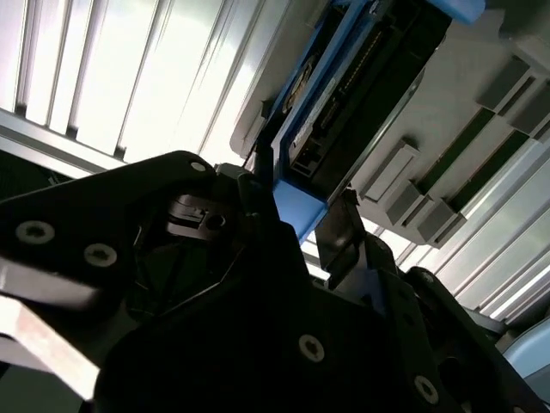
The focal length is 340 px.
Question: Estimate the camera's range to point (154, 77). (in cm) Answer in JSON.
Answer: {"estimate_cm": 25.4}

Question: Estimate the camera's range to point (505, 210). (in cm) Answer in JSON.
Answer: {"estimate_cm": 30.9}

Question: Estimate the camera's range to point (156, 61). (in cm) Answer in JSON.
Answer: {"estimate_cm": 24.8}

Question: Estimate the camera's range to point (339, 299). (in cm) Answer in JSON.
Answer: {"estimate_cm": 8.7}

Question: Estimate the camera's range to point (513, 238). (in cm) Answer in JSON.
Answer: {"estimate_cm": 32.5}

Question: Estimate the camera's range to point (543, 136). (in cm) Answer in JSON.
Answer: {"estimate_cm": 24.5}

